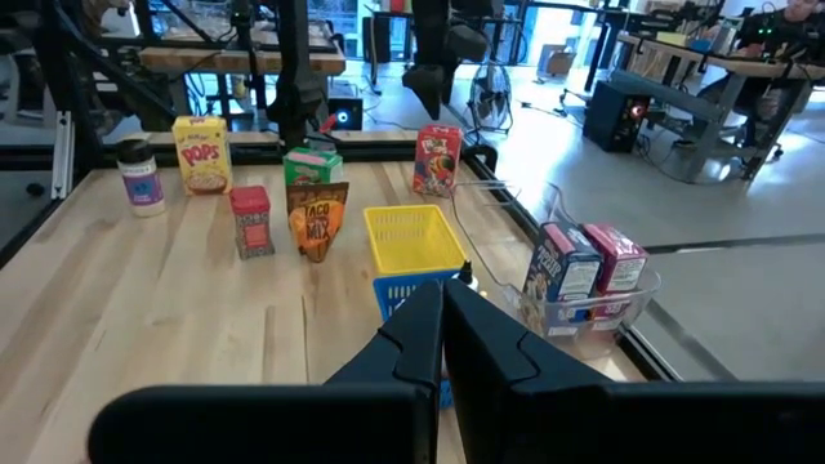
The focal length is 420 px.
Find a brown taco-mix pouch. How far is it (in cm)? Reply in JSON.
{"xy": [316, 201], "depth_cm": 54.5}
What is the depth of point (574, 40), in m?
4.810
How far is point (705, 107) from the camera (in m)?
2.767
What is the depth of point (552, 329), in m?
0.448
